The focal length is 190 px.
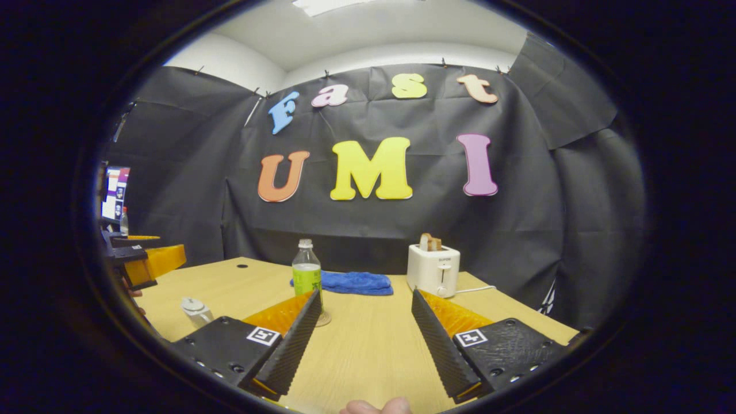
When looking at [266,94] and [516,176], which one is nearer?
[516,176]

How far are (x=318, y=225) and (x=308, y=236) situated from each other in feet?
0.26

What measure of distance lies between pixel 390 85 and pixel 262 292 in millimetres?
1346

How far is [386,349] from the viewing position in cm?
25.6

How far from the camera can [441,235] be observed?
2.271 ft

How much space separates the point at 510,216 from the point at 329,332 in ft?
2.58

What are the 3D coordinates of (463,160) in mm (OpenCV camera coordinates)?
(397, -246, 683)

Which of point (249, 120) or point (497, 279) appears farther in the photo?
point (249, 120)

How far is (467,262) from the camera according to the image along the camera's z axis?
2.166 ft

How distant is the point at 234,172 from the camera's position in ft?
3.26

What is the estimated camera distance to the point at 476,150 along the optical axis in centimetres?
66.9

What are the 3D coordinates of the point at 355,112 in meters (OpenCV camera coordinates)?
(-0.084, -0.636, 0.897)

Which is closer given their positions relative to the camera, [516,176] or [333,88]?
[516,176]

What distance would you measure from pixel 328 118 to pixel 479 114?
83.8cm

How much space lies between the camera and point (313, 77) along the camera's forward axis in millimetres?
1092

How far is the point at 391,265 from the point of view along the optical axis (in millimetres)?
752

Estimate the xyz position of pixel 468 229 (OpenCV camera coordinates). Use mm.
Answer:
(397, 83, 663)

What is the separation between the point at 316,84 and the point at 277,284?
147.7 cm

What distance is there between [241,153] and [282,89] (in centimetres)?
76.1

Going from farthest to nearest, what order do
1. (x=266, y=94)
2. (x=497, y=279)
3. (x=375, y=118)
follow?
1. (x=266, y=94)
2. (x=375, y=118)
3. (x=497, y=279)

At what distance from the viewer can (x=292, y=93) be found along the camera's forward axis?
1.07m

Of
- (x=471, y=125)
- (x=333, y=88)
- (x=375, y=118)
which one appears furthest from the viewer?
(x=333, y=88)

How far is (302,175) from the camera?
34.77 inches
